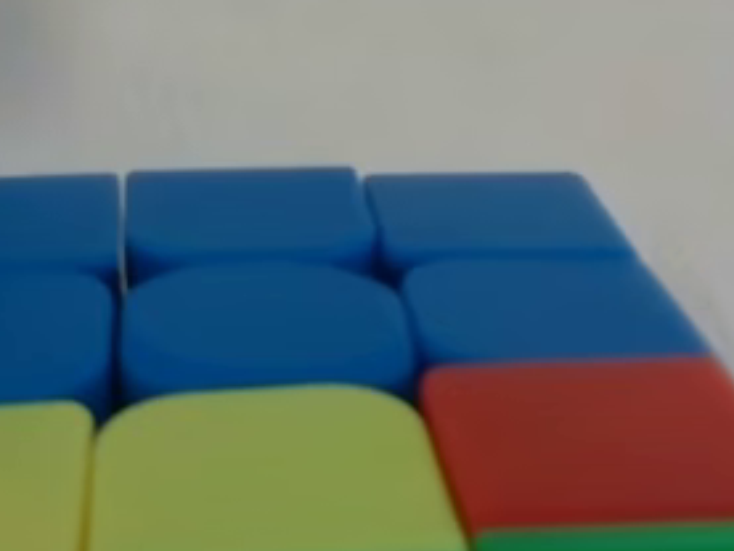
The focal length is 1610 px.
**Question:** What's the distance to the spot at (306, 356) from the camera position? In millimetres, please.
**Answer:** 91 mm.

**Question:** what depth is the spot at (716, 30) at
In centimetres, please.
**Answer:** 23.9 cm.

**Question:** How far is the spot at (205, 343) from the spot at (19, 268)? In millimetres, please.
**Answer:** 17 mm.

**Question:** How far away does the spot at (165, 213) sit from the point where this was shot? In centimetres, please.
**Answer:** 11.0 cm.

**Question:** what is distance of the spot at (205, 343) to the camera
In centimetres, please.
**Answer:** 9.2 cm.

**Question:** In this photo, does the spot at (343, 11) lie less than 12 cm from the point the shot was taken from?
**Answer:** No.

